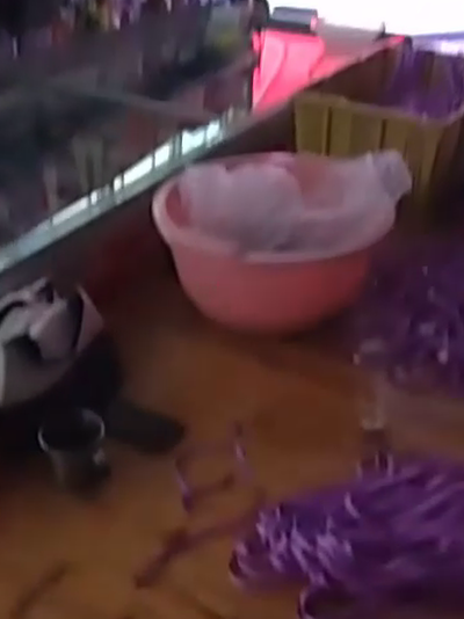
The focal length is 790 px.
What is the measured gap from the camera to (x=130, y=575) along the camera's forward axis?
3.090ft

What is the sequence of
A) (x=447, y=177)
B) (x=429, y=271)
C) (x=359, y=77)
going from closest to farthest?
(x=429, y=271)
(x=447, y=177)
(x=359, y=77)

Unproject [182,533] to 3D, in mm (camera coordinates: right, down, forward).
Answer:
(-61, 276, 963)

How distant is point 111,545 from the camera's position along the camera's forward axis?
97.0cm

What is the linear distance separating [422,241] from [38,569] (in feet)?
3.165

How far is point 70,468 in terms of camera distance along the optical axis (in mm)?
1030

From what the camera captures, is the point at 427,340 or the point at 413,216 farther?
the point at 413,216

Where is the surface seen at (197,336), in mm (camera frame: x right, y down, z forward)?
(-61, 49, 1407)

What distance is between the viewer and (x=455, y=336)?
133.5cm

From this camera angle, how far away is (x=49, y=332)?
1099 millimetres

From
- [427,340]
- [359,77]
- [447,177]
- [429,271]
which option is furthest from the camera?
[359,77]

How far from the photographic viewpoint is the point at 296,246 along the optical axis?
1.305m

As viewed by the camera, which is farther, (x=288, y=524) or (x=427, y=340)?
(x=427, y=340)

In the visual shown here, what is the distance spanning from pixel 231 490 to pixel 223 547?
12.2 centimetres

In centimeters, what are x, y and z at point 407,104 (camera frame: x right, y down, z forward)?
(42.7, -49.6, 196.8)

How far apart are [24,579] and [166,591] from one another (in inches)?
6.88

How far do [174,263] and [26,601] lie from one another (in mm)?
635

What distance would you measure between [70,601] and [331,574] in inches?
12.07

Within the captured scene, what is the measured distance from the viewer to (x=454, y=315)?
1.365 m

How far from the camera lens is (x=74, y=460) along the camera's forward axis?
3.385 ft

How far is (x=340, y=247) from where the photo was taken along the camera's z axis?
1.284 m

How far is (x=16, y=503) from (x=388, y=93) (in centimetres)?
142.0
